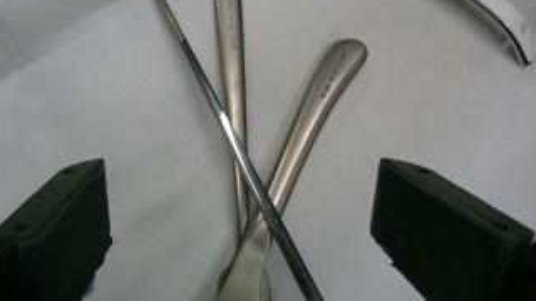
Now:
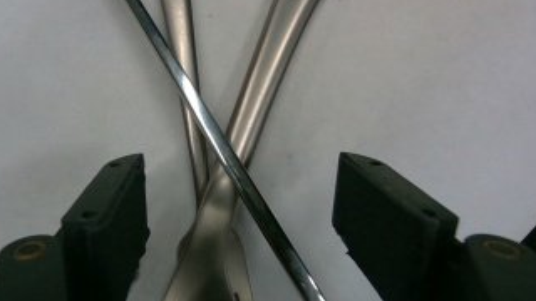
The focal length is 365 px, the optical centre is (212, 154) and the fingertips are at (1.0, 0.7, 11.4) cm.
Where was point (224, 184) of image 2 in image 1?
[262, 228]
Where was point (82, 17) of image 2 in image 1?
[165, 94]
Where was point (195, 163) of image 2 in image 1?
[239, 211]
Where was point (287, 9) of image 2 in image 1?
[313, 104]
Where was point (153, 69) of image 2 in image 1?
[212, 138]
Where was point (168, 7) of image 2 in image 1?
[228, 93]
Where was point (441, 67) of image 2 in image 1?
[422, 156]
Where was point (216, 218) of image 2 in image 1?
[253, 256]
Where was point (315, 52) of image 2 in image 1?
[332, 137]
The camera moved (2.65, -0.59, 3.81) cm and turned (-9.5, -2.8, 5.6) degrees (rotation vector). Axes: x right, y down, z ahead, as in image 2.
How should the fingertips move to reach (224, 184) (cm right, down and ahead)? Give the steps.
Match in image 1: (262, 228)
Lens distortion: small
Corrected for the turn = (262, 228) rotated by (9.5, 2.8, -5.6) degrees = (283, 161)
Disparity in x = 283 - 224 = 59 px
Pixels from centre = 283 - 212 = 71 px
Depth = (focal length * move right - pixels from centre * move ahead) / disparity = (365 * 2.65 - 71 * 3.81) / 59 = (967.25 - 270.51) / 59 = 696.74 / 59 = 11.8 cm
Right of the camera = (x - centre x) * depth / focal length = (224 - 212) * 11.8 / 365 = 0.4 cm
Down from the camera = (y - centre y) * depth / focal length = (184 - 154) * 11.8 / 365 = 1.0 cm
Offset = (right, down, depth) - fingertips = (0.4, 1.0, 11.8) - (1.0, 0.7, 11.4) = (-0.6, 0.3, 0.4) cm
Would the fingertips close on that exact spot? yes
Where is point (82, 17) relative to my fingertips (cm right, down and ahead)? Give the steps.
Match in image 1: (165, 94)
Lens distortion: small
Corrected for the turn = (165, 94) rotated by (9.5, 2.8, -5.6) degrees = (173, 34)
Disparity in x = 173 - 82 = 91 px
Pixels from centre = 173 - 212 = -39 px
Depth = (focal length * move right - pixels from centre * move ahead) / disparity = (365 * 2.65 - (-39) * 3.81) / 91 = (967.25 - (-148.59)) / 91 = 1115.84 / 91 = 12.3 cm
Right of the camera = (x - centre x) * depth / focal length = (82 - 212) * 12.3 / 365 = -4.4 cm
Down from the camera = (y - centre y) * depth / focal length = (17 - 154) * 12.3 / 365 = -4.6 cm
Offset = (right, down, depth) - fingertips = (-4.4, -4.6, 12.3) - (1.0, 0.7, 11.4) = (-5.4, -5.3, 0.9) cm
Would the fingertips close on that exact spot? no
